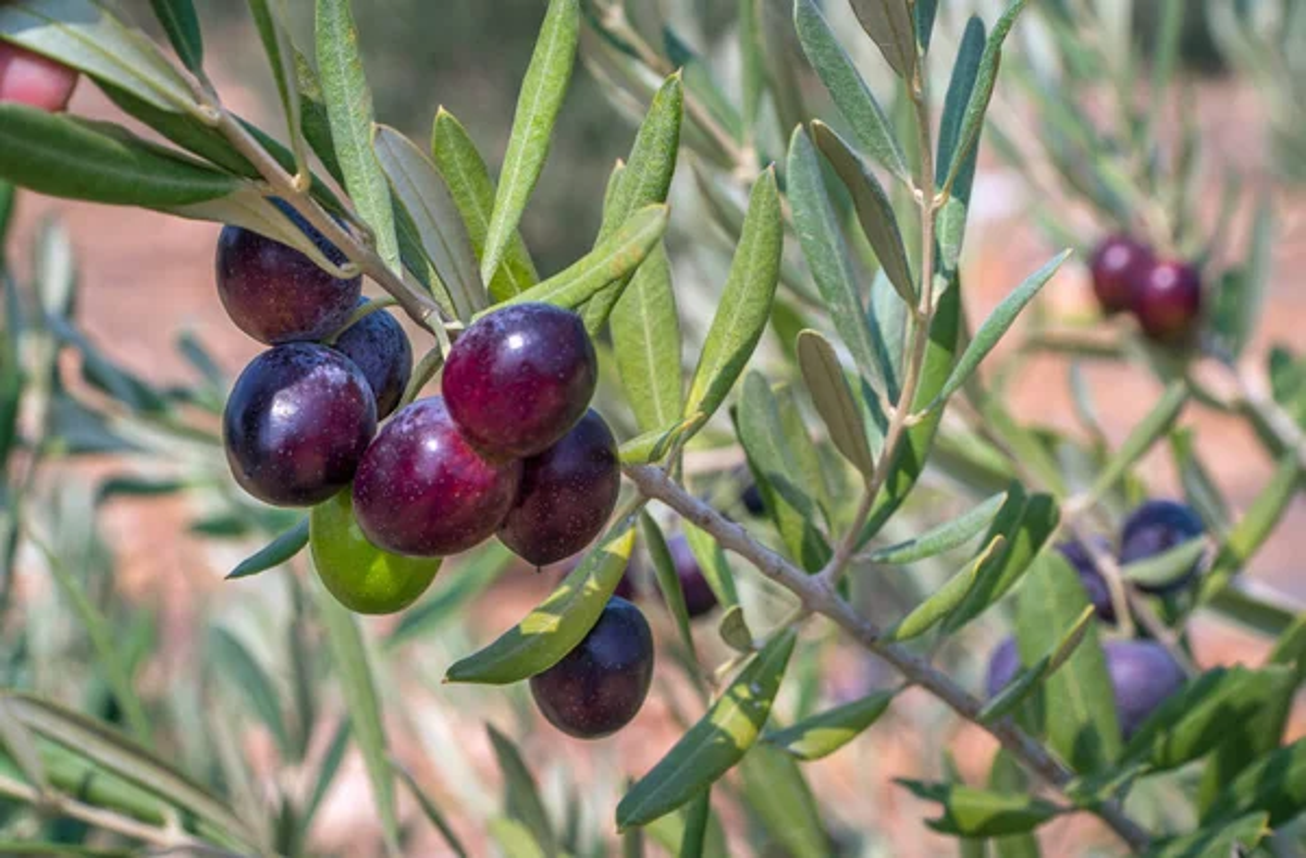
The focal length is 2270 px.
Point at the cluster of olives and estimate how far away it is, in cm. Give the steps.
Location: (427, 454)
Edge pixels: (218, 266), (649, 645)
Size in pixels = sqrt((649 - 218)**2 + (645 - 266)**2) = 574 px
True size ~ 7.2 cm
Distance = focal length * true size / size in pixels = 2270 * 7.2 / 574 = 28.5 cm
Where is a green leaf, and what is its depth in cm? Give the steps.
Location: (832, 260)
Edge pixels: (795, 129), (886, 395)
Size in pixels = sqrt((886 - 795)**2 + (395 - 129)**2) = 281 px
True size ~ 4.0 cm
Distance = focal length * true size / size in pixels = 2270 * 4.0 / 281 = 32.3 cm
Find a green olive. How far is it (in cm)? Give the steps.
Location: (362, 562)
Edge pixels: (310, 519), (412, 602)
Size in pixels = sqrt((412 - 310)**2 + (602 - 519)**2) = 132 px
True size ~ 1.7 cm
Distance = focal length * true size / size in pixels = 2270 * 1.7 / 132 = 29.2 cm
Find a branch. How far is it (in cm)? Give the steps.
Location: (871, 641)
Edge pixels: (627, 467), (1146, 841)
Size in pixels = sqrt((1146 - 627)**2 + (841 - 467)**2) = 640 px
True size ~ 9.3 cm
Distance = focal length * true size / size in pixels = 2270 * 9.3 / 640 = 33.0 cm
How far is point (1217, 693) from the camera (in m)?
0.376
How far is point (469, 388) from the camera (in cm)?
26.7
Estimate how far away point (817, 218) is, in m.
0.324
